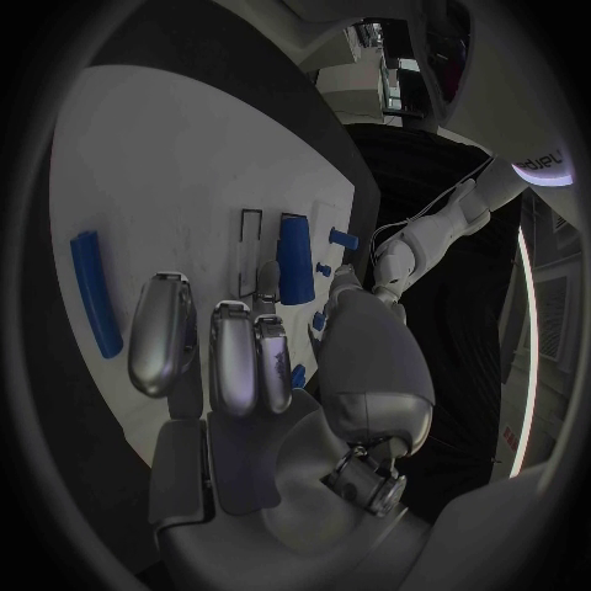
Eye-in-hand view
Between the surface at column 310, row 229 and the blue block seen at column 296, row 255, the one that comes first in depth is the blue block seen at column 296, row 255.
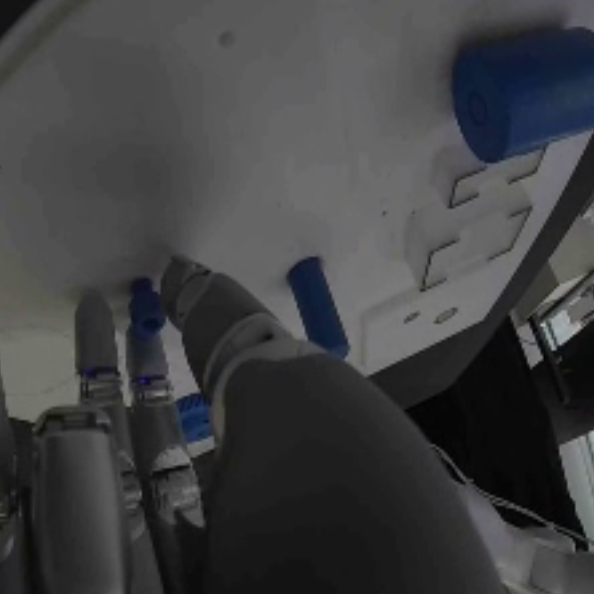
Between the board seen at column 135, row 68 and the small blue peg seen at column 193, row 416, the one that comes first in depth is the board.
